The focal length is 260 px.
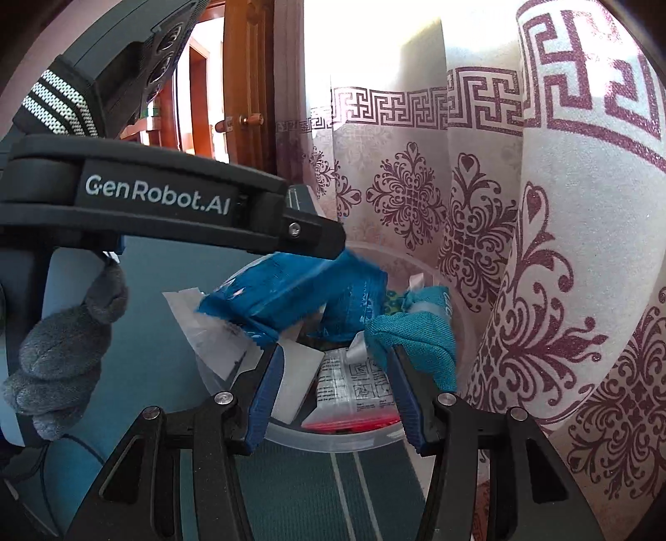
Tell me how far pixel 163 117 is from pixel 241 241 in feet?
5.988

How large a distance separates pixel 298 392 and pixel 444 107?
0.281 m

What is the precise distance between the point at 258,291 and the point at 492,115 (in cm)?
19.3

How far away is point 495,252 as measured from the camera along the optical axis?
17.1cm

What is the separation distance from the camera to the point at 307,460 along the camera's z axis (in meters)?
0.134

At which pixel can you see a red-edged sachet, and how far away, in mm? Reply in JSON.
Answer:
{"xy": [354, 387], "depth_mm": 150}

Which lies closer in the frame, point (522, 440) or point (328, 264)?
point (522, 440)

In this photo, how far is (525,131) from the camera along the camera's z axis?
2.38 inches

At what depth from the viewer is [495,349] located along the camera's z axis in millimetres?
92

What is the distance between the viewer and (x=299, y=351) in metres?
0.152

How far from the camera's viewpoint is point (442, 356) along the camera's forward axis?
129 mm

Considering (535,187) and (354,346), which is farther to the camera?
(354,346)

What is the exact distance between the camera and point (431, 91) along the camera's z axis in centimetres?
20.3

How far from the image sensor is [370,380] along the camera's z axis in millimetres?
155

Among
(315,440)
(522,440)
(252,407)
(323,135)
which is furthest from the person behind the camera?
(323,135)

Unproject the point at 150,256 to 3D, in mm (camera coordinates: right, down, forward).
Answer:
(-317, -44, 363)

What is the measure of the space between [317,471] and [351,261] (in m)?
0.141

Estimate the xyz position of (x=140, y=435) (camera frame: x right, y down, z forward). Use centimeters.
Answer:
(-5.9, 4.7, 5.1)
